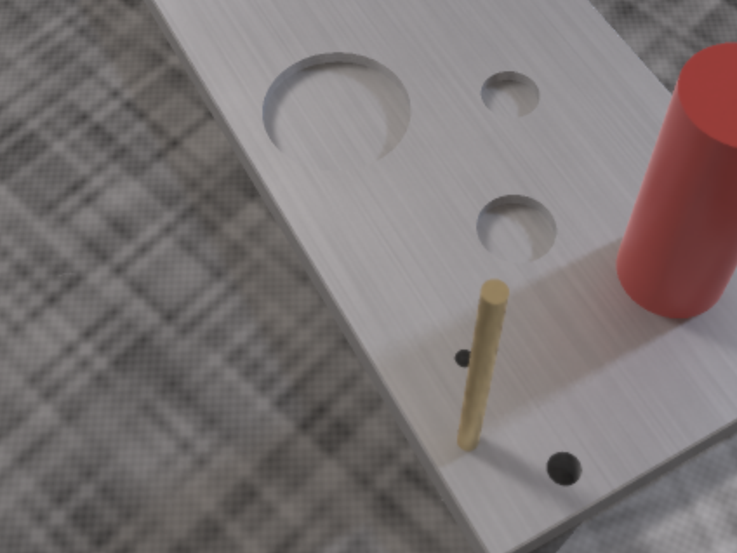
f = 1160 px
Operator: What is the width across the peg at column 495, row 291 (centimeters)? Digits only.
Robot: 0.4
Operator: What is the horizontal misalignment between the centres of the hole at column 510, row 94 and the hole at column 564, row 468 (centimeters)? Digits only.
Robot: 9.2
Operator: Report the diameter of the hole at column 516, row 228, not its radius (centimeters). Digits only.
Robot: 1.8
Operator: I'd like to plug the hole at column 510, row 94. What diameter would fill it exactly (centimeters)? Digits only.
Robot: 1.4
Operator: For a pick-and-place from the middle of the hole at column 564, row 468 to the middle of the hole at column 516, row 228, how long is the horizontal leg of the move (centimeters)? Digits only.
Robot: 5.5
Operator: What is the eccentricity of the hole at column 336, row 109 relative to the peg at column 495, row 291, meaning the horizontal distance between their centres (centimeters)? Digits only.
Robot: 8.6
